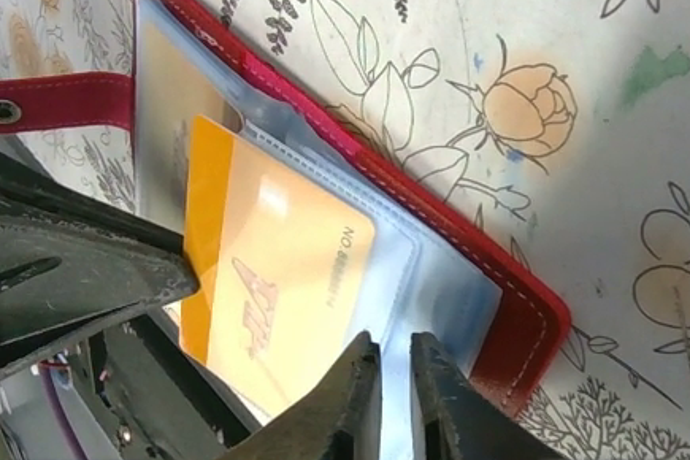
TCP to the red cover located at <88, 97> along tool axis: 99 millimetres
fingertip distance (the orange-yellow credit card located at <278, 240>): 41 millimetres
the red cover lateral offset relative to the gripper: 100 millimetres to the left
